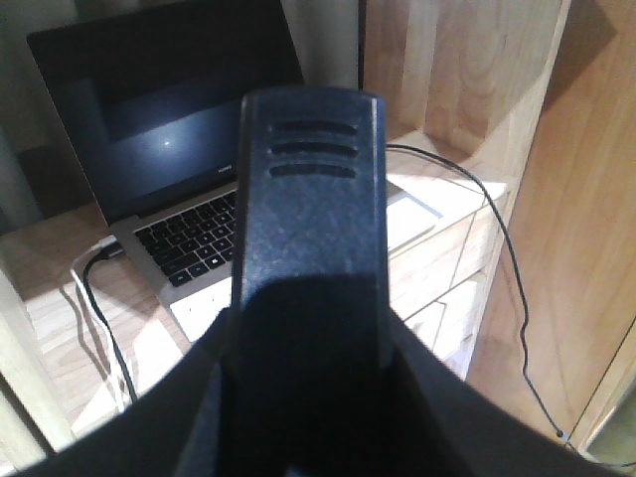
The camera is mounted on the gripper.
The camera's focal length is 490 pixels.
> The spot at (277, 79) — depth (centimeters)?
It's about 67.2 centimeters away.
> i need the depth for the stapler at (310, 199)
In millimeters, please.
Roughly 98 millimeters from the viewpoint.
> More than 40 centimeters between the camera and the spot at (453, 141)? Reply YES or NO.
YES
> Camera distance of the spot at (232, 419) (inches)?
3.5 inches, roughly.
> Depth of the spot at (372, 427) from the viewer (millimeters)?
Its depth is about 91 millimeters.
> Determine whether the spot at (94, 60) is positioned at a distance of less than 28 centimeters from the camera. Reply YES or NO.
NO
